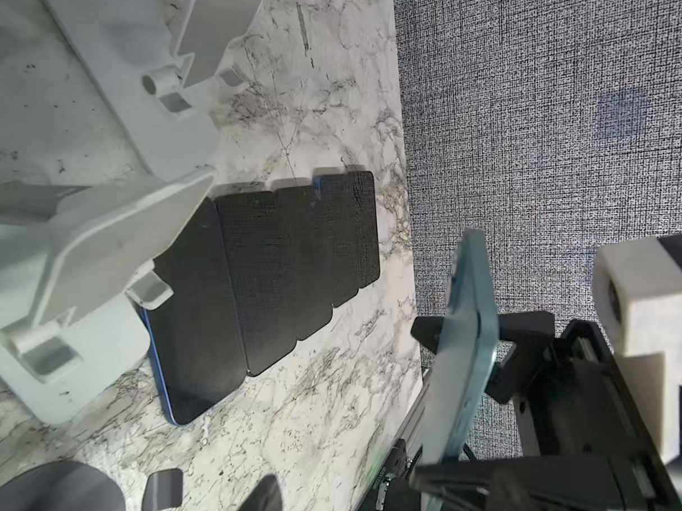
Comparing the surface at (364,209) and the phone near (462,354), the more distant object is the surface at (364,209).
